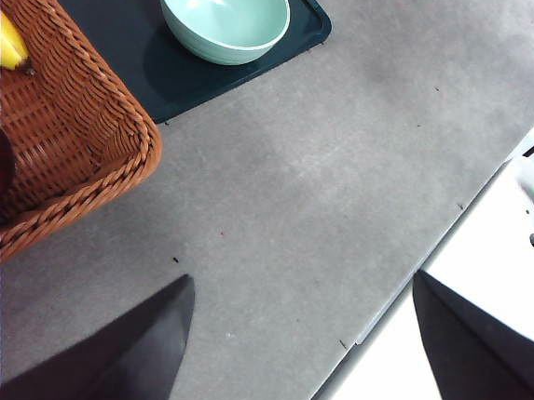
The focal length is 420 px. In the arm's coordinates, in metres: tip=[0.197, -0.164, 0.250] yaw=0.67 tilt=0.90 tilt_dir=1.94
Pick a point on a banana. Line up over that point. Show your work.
Banana: pixel (13, 49)
Spot straight below the gripper: (197, 361)
Offset right in the picture ≈ -0.162 m
Offset up in the picture ≈ 0.198 m
Picture right, in the arm's axes = (cos(yaw), sin(yaw)) = (cos(0.67), sin(0.67)) = (0.784, 0.621)
Picture up, in the arm's axes = (-sin(yaw), cos(yaw)) = (-0.621, 0.784)
Move = offset right × picture right + offset up × picture up = -0.162 × (0.784, 0.621) + 0.198 × (-0.621, 0.784) = (-0.250, 0.055) m
New position = tip + move = (0.197, -0.164) + (-0.250, 0.055) = (-0.053, -0.109) m
Length of the move = √((-0.250)² + 0.055²) = 0.256 m
Lined up before the move (within 0.02 m)? 0.256 ≥ 0.02, so no
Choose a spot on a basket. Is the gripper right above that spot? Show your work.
Basket: pixel (86, 142)
Spot straight below the gripper: (197, 361)
Offset right in the picture ≈ -0.107 m
Offset up in the picture ≈ 0.152 m
Picture right, in the arm's axes = (cos(yaw), sin(yaw)) = (cos(0.67), sin(0.67)) = (0.784, 0.621)
Picture up, in the arm's axes = (-sin(yaw), cos(yaw)) = (-0.621, 0.784)
Move = offset right × picture right + offset up × picture up = -0.107 × (0.784, 0.621) + 0.152 × (-0.621, 0.784) = (-0.178, 0.053) m
New position = tip + move = (0.197, -0.164) + (-0.178, 0.053) = (0.019, -0.111) m
Length of the move = √((-0.178)² + 0.053²) = 0.186 m
Lined up (within 0.02 m)? 0.186 ≥ 0.02, so no
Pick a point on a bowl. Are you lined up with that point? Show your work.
Bowl: pixel (225, 6)
Spot straight below the gripper: (197, 361)
Offset right in the picture ≈ -0.015 m (as if seen from straight overhead; perspective puts the point's pixel right of the landing spot)
Offset up in the picture ≈ 0.339 m
Picture right, in the arm's axes = (cos(yaw), sin(yaw)) = (cos(0.67), sin(0.67)) = (0.784, 0.621)
Picture up, in the arm's axes = (-sin(yaw), cos(yaw)) = (-0.621, 0.784)
Move = offset right × picture right + offset up × picture up = -0.015 × (0.784, 0.621) + 0.339 × (-0.621, 0.784) = (-0.222, 0.256) m
New position = tip + move = (0.197, -0.164) + (-0.222, 0.256) = (-0.025, 0.092) m
Length of the move = √((-0.222)² + 0.256²) = 0.339 m
Lined up (within 0.02 m)? 0.339 ≥ 0.02, so no
